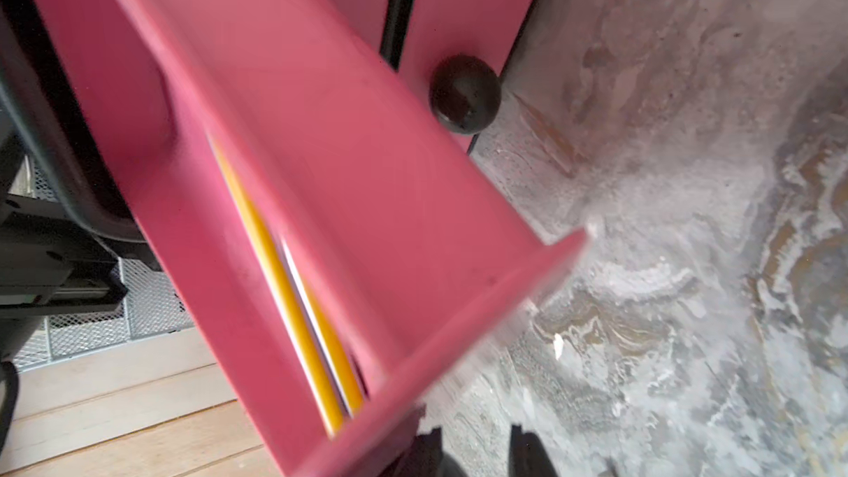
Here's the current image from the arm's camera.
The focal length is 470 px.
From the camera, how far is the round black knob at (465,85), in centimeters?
approximately 17.2 cm

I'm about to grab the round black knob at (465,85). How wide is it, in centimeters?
approximately 2.7 cm

